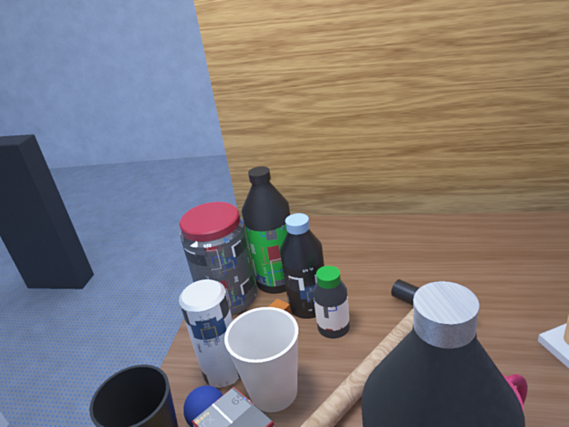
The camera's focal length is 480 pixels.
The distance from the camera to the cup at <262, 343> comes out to 57.5 centimeters.
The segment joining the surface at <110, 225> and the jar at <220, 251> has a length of 220.3 centimeters.
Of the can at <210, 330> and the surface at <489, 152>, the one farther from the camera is the surface at <489, 152>.
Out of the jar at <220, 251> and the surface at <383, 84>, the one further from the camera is the surface at <383, 84>.
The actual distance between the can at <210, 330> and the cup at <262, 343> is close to 7.4 centimeters.
